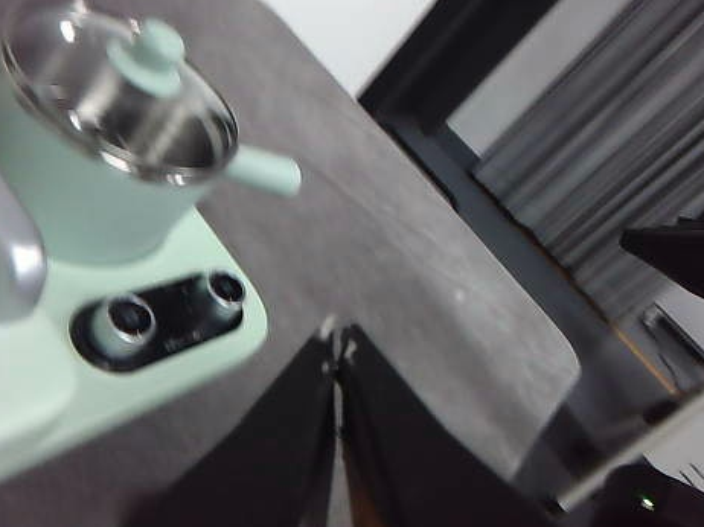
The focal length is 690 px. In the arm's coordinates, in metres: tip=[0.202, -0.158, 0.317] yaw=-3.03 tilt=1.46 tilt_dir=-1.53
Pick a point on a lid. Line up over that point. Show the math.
Lid: pixel (110, 79)
Spot straight below the gripper: below the picture
Error right in the picture ≈ -0.085 m
Error up in the picture ≈ 0.299 m
Picture right, in the arm's axes = (cos(yaw), sin(yaw)) = (cos(-3.03), sin(-3.03)) = (-0.994, -0.111)
Picture up, in the arm's axes = (-sin(yaw), cos(yaw)) = (0.111, -0.994)
Move = error right × picture right + error up × picture up = -0.085 × (-0.994, -0.111) + 0.299 × (0.111, -0.994) = (0.118, -0.288) m
Goal = tip + move = (0.202, -0.158) + (0.118, -0.288) = (0.320, -0.446) m
Length of the move = √(0.118² + (-0.288)²) = 0.311 m
Lined up before moving (within 0.02 m)? 0.311 ≥ 0.02, so no
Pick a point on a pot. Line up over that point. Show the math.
Pot: pixel (107, 136)
Spot straight below the gripper: below the picture
Error right in the picture ≈ -0.070 m
Error up in the picture ≈ 0.266 m
Picture right, in the arm's axes = (cos(yaw), sin(yaw)) = (cos(-3.03), sin(-3.03)) = (-0.994, -0.111)
Picture up, in the arm's axes = (-sin(yaw), cos(yaw)) = (0.111, -0.994)
Move = error right × picture right + error up × picture up = -0.070 × (-0.994, -0.111) + 0.266 × (0.111, -0.994) = (0.099, -0.257) m
Goal = tip + move = (0.202, -0.158) + (0.099, -0.257) = (0.301, -0.415) m
Length of the move = √(0.099² + (-0.257)²) = 0.275 m
Lined up before moving (within 0.02 m)? 0.275 ≥ 0.02, so no
